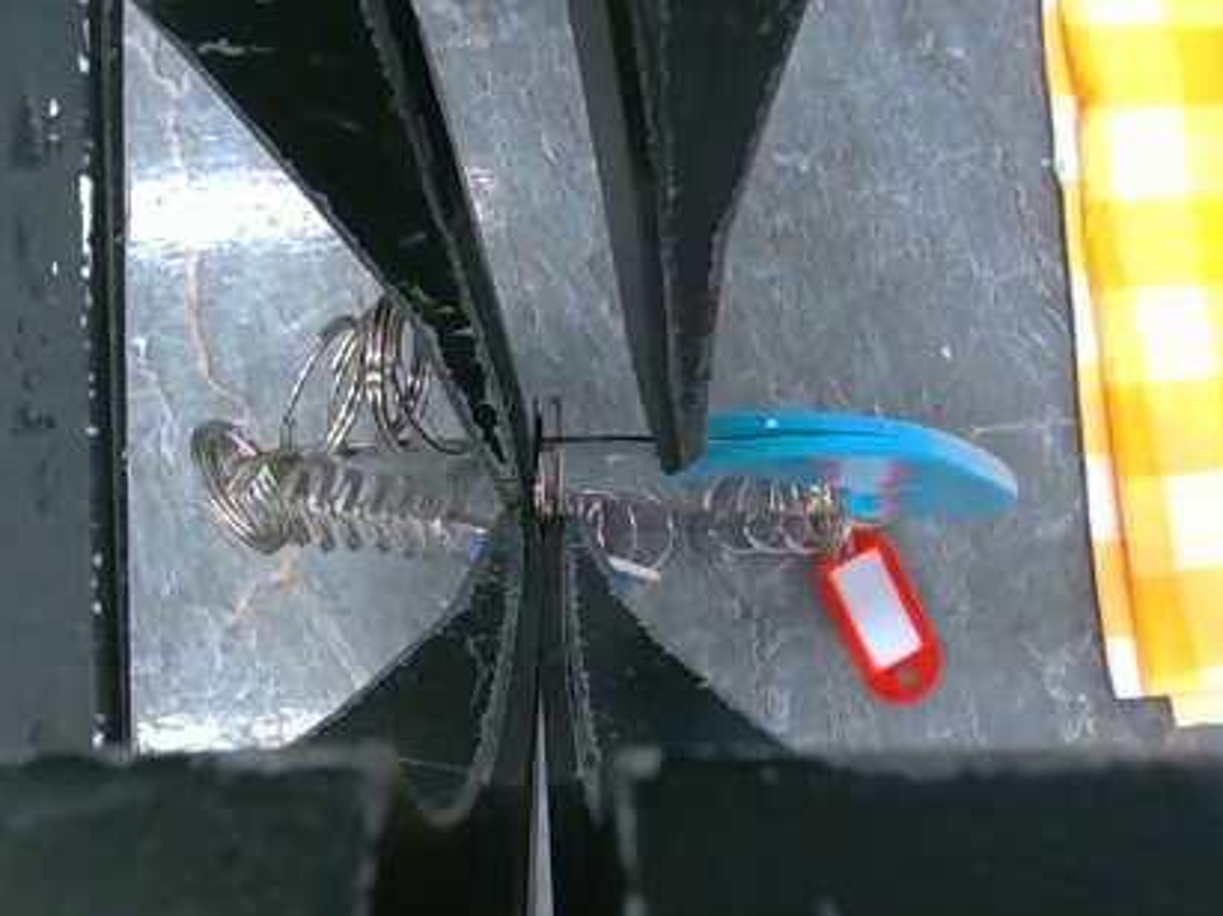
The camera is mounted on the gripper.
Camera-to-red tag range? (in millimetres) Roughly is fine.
299 millimetres
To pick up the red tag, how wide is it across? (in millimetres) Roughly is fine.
21 millimetres
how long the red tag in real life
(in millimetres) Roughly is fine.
44 millimetres
